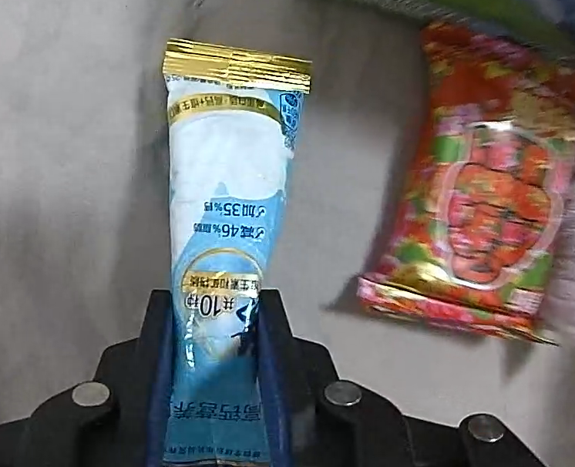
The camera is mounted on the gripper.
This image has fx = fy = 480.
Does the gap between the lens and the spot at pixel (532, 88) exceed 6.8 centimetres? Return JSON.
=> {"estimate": true}
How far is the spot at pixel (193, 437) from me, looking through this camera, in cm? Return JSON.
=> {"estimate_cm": 10.2}
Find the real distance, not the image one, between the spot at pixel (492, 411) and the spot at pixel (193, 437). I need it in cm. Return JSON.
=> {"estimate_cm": 15.7}
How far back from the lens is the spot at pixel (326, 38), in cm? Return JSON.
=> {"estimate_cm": 16.0}
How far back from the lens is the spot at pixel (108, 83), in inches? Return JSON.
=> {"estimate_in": 5.7}
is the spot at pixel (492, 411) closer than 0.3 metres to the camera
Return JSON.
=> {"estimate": true}
